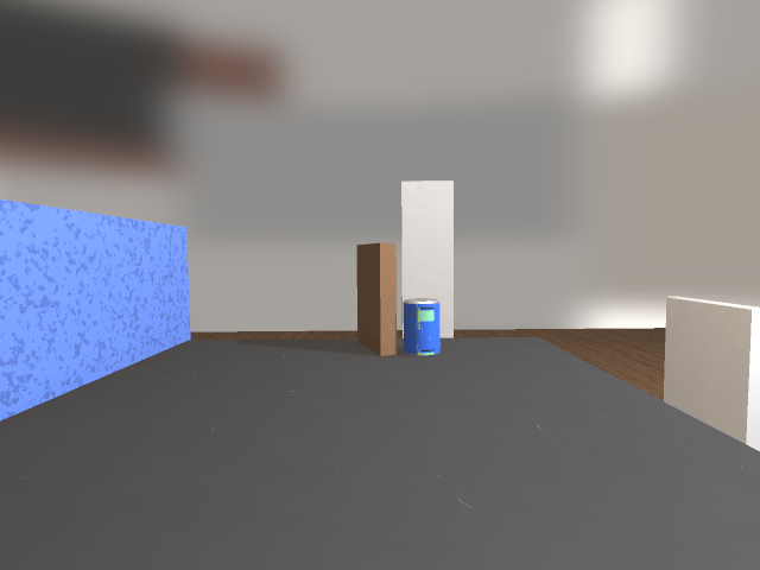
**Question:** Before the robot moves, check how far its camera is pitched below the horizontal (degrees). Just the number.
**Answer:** 4

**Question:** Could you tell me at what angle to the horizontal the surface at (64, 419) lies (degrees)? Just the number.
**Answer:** 0

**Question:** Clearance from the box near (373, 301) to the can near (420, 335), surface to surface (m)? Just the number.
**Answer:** 0.016

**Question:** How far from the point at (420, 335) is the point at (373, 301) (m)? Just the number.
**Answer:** 0.124

